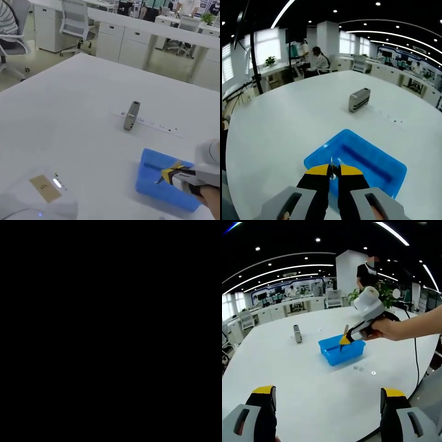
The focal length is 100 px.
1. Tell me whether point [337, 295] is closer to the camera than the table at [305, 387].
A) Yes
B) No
B) No
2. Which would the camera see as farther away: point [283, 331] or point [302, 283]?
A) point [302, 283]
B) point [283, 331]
A) point [302, 283]
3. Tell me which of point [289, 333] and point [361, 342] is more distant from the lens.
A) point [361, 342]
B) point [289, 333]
B) point [289, 333]
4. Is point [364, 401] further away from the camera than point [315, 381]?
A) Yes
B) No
B) No
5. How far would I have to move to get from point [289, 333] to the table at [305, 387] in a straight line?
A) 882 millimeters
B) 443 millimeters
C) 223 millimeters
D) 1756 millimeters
B) 443 millimeters
